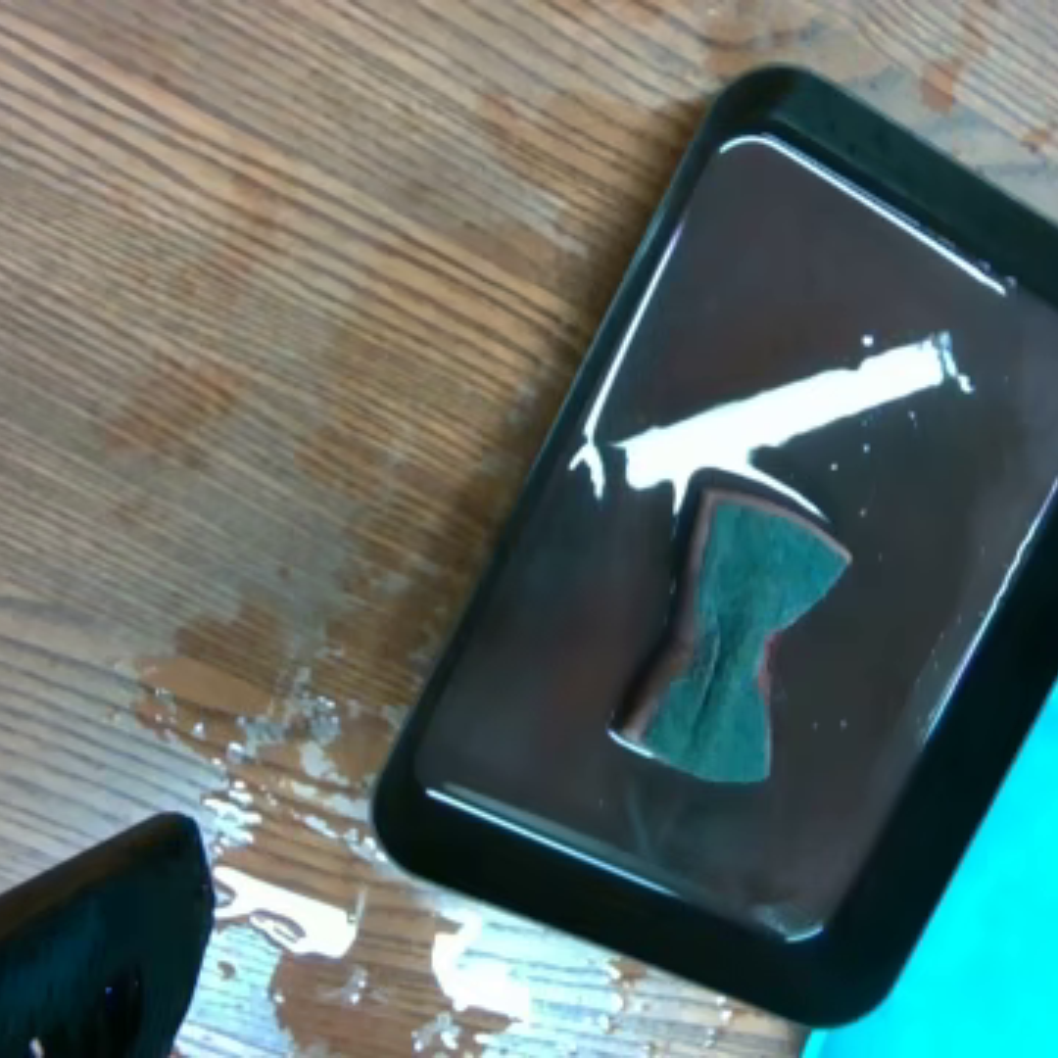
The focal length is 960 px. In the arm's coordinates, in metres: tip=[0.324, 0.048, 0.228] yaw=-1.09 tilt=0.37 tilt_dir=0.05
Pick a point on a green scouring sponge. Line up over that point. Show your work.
Green scouring sponge: at (765, 568)
Spot straight below the gripper: (560, 547)
Gap right in the picture ~ 0.063 m
Gap up in the picture ~ -0.004 m
Picture right, in the arm's axes = (cos(yaw), sin(yaw)) = (cos(-1.09), sin(-1.09)) = (0.462, -0.887)
Picture up, in the arm's axes = (-sin(yaw), cos(yaw)) = (0.887, 0.462)
Move = gap right * picture right + gap up * picture up = 0.063 * (0.462, -0.887) + (-0.004) * (0.887, 0.462) = (0.026, -0.058) m
Goal = tip + move = (0.324, 0.048) + (0.026, -0.058) = (0.350, -0.010) m
Distance to move = sqrt(0.026**2 + (-0.058)**2) = 0.064 m
Lined up before moving (within 0.02 m)? 0.064 >= 0.02, so no
